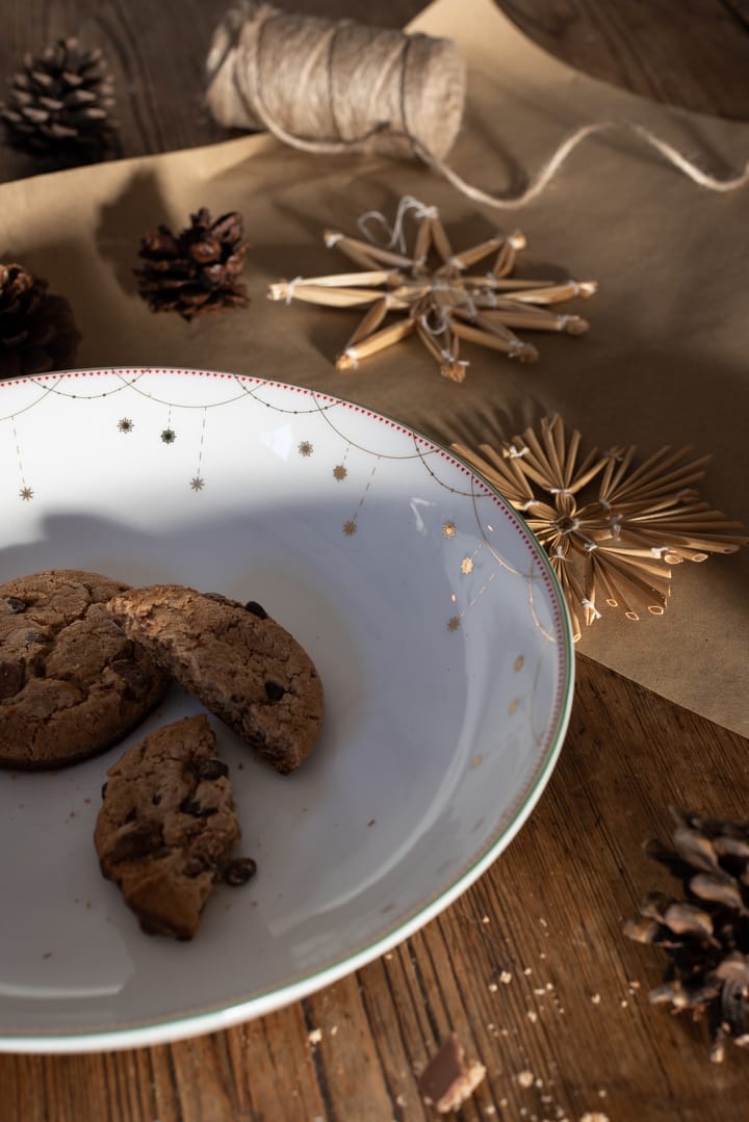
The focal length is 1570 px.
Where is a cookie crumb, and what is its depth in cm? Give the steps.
Pixel: (449, 1077)
Edge pixels: (436, 1109), (463, 1048)
Apparent span = √((463 - 436)² + (1109 - 1048)²) = 67 px
Actual span ≈ 1.4 cm
Depth = focal length × actual span / apparent span = 1570 × 1.4 / 67 = 32.8 cm
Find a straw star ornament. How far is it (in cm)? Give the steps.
Pixel: (435, 293)
Edge pixels: (273, 284), (588, 324)
Apparent span = √((588 - 273)² + (324 - 284)²) = 318 px
Actual span ≈ 9.9 cm
Depth = focal length × actual span / apparent span = 1570 × 9.9 / 318 = 48.9 cm
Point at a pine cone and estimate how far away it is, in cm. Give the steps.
Pixel: (195, 266)
Edge pixels: (141, 295), (244, 241)
Apparent span = √((244 - 141)² + (295 - 241)²) = 116 px
Actual span ≈ 3.6 cm
Depth = focal length × actual span / apparent span = 1570 × 3.6 / 116 = 48.7 cm
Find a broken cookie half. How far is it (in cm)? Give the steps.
Pixel: (169, 828)
Edge pixels: (164, 934), (175, 723)
Apparent span = √((175 - 164)² + (934 - 723)²) = 211 px
Actual span ≈ 4.6 cm
Depth = focal length × actual span / apparent span = 1570 × 4.6 / 211 = 34.2 cm
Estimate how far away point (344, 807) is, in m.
0.350
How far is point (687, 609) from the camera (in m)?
0.402
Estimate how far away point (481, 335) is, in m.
0.478
